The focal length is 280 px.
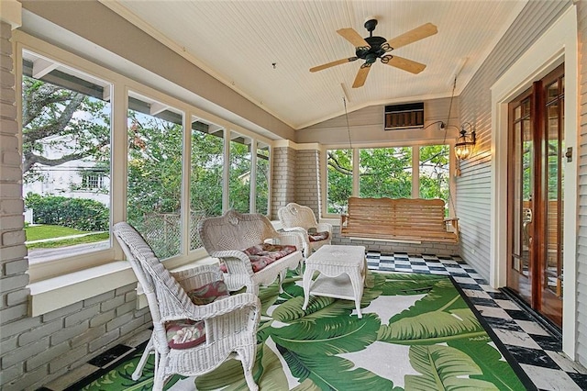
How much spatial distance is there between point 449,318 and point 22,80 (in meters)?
3.86

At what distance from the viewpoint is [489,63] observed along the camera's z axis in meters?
3.76

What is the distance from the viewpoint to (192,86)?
3.14m

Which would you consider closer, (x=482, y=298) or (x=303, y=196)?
(x=482, y=298)

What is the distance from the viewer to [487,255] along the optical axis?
3.80 m

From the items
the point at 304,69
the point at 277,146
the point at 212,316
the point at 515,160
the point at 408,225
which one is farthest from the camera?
the point at 277,146

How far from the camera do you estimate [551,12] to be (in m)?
2.30

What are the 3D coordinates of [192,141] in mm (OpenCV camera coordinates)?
(-1244, -659, 3480)

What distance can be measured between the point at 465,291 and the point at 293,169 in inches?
153

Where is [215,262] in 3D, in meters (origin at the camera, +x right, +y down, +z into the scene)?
(-0.92, 0.79, 3.35)

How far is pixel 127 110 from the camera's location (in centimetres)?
262

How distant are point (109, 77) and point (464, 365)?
3.52m

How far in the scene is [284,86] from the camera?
4.38 metres

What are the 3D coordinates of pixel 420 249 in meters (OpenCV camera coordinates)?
(2.53, 1.07, 5.65)

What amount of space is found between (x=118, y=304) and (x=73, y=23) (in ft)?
6.83

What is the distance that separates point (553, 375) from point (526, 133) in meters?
2.31

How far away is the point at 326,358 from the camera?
203cm

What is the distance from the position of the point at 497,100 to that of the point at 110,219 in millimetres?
4384

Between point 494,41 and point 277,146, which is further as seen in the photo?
point 277,146

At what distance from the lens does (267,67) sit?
12.2 ft

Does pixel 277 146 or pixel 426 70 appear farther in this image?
pixel 277 146

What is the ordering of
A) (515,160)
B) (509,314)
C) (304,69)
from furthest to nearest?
(304,69) > (515,160) > (509,314)

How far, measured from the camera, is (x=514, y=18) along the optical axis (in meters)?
2.97
